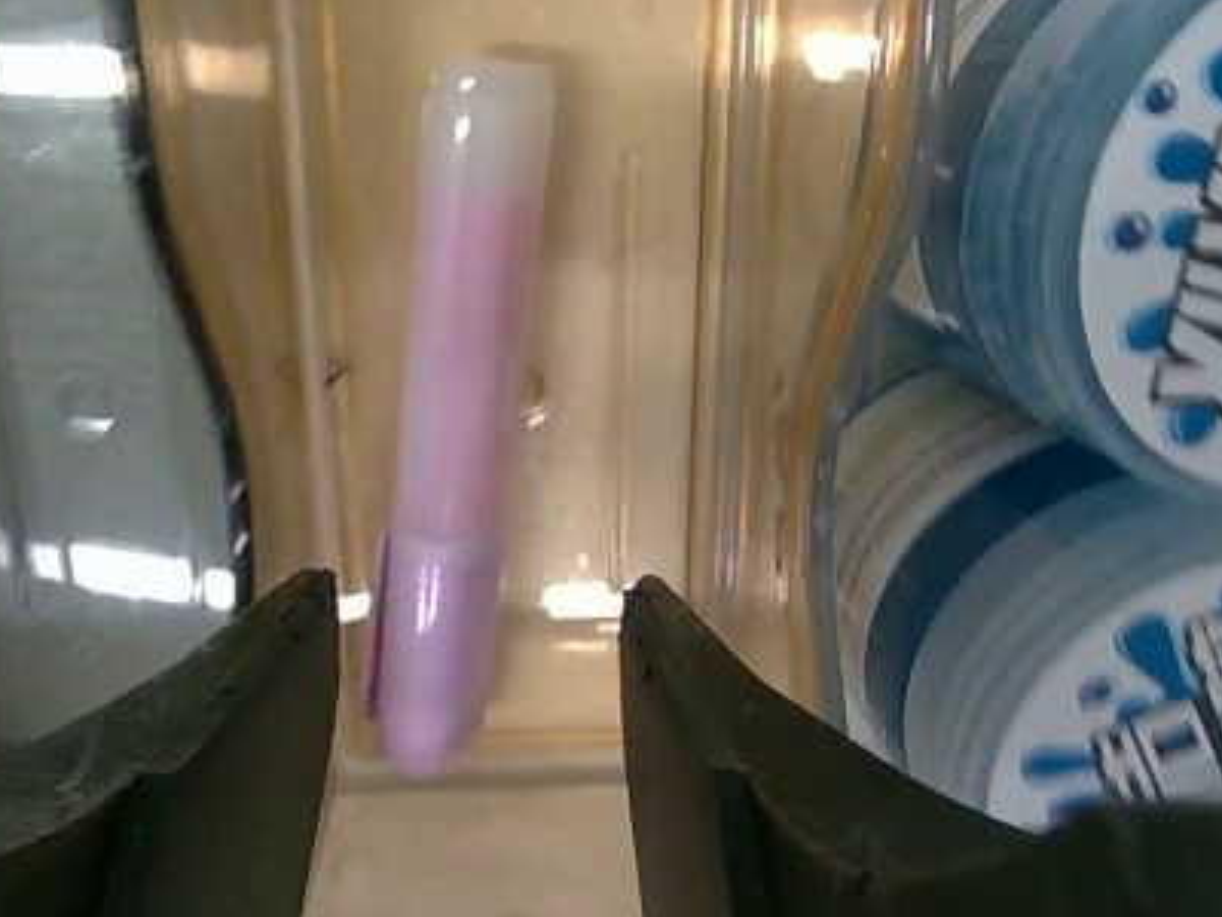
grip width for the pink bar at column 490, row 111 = 17 mm
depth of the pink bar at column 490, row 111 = 177 mm
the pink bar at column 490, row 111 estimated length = 118 mm
